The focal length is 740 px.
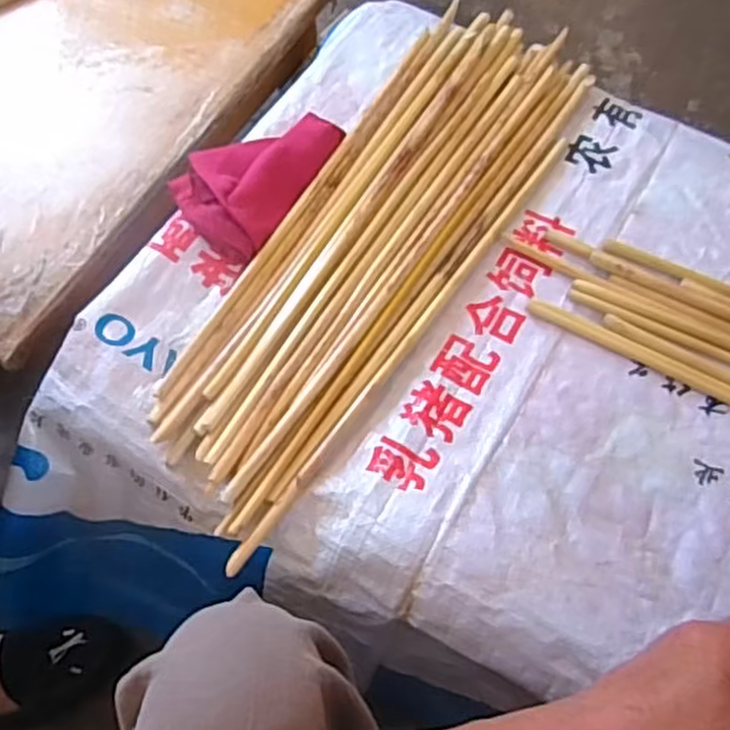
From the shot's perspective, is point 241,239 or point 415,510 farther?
point 241,239

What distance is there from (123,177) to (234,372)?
0.273 m

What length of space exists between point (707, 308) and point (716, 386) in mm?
62

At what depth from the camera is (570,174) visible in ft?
2.022

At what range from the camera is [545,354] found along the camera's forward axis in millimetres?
551

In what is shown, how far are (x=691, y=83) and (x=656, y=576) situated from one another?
0.813 m

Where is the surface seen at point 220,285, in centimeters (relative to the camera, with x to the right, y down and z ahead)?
(-11.2, -6.2, 57.4)

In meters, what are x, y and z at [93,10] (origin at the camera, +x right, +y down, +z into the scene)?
(-0.283, -0.370, 0.771)

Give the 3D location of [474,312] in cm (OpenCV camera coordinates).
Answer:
(8.4, -4.0, 56.8)

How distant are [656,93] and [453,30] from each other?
48.3cm

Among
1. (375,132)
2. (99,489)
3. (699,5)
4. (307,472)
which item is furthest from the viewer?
(699,5)

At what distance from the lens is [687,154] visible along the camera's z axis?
621 millimetres

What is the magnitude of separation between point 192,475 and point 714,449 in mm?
362

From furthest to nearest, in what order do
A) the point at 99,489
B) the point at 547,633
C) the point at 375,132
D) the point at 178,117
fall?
the point at 178,117 > the point at 375,132 > the point at 99,489 > the point at 547,633

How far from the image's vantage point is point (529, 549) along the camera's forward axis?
47.7 centimetres

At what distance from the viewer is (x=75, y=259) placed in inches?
25.52

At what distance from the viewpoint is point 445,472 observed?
1.648 feet

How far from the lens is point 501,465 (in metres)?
0.508

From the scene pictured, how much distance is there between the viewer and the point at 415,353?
547mm

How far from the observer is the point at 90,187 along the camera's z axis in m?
0.681

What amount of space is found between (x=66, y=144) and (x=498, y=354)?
456mm

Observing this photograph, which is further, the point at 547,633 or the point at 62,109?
the point at 62,109

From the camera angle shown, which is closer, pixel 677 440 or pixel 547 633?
pixel 547 633
